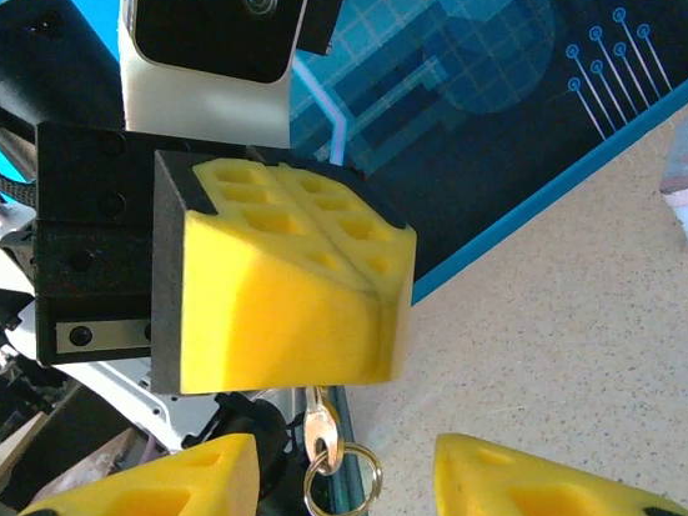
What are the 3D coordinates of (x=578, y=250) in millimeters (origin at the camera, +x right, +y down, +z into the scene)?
(260, -8, 544)

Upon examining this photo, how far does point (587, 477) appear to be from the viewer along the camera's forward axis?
7.0cm

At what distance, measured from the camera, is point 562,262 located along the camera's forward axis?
0.547 metres

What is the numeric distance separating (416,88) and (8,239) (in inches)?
21.53

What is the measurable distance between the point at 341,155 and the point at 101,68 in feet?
1.718

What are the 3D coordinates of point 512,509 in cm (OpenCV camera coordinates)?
(2.2, 3.3, 6.3)

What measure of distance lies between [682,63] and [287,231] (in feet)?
2.721

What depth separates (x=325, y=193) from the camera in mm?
117

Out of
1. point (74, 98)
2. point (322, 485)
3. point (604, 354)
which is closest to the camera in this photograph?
point (74, 98)

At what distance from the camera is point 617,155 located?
0.683 meters

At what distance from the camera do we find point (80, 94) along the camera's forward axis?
0.181m

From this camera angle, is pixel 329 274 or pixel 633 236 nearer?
pixel 329 274

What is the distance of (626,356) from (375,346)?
39.4 cm

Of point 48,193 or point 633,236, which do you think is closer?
point 48,193

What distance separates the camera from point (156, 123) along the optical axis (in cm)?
13.5

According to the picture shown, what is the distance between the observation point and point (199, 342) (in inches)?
3.35

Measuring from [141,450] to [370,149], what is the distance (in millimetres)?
538

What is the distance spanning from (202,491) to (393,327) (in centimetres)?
3.7

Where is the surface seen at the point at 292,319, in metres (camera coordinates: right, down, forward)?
(-0.008, 0.010, 0.080)

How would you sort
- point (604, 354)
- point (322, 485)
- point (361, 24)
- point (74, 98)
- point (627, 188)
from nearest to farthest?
1. point (74, 98)
2. point (604, 354)
3. point (322, 485)
4. point (627, 188)
5. point (361, 24)

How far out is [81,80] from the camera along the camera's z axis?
181 mm

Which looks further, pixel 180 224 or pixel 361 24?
pixel 361 24

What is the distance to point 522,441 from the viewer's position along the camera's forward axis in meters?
0.394
